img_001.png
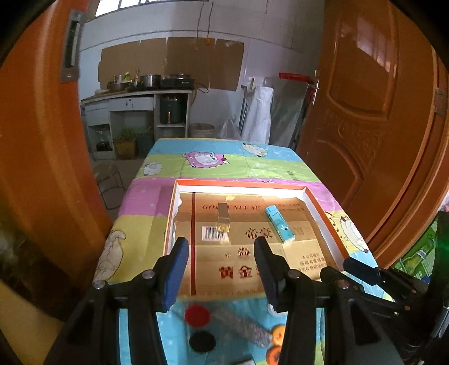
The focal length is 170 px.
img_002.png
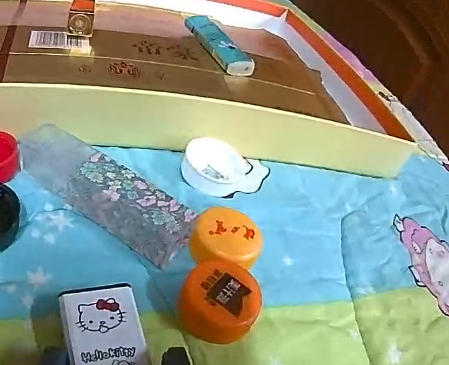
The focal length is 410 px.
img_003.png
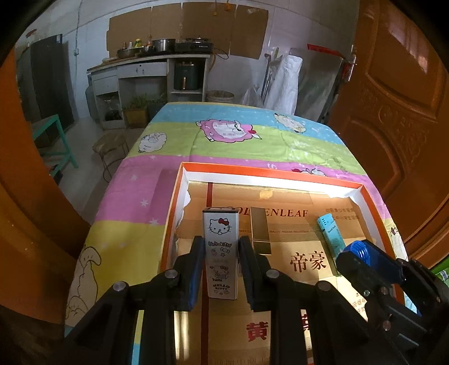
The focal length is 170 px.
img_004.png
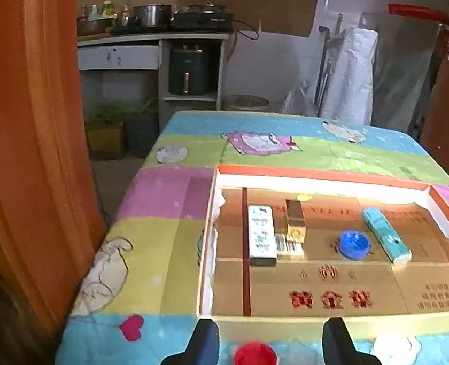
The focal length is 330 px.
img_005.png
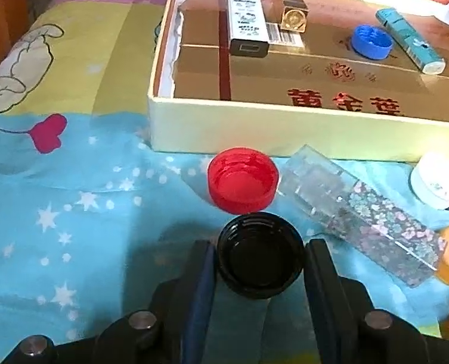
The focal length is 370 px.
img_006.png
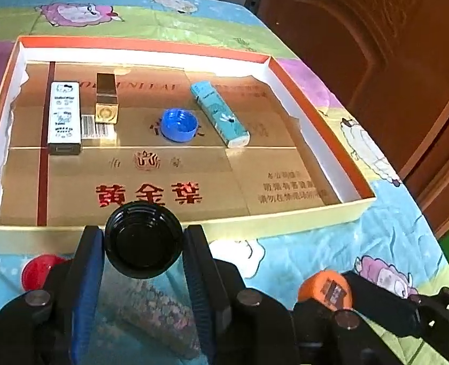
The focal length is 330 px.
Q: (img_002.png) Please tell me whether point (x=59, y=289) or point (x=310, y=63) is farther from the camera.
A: point (x=310, y=63)
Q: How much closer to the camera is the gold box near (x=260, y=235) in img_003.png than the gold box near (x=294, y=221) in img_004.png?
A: 16 centimeters
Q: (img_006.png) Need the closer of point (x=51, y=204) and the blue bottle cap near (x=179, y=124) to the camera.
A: point (x=51, y=204)
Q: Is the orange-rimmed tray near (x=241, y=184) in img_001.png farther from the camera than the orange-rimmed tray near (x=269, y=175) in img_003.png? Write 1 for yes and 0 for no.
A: 1
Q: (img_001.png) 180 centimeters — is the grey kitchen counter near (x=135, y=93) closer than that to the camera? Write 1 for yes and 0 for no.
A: 1
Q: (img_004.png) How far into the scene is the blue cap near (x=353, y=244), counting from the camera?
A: 30 centimeters
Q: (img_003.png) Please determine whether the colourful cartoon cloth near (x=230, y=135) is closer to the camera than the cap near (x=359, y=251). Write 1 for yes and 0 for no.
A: 0
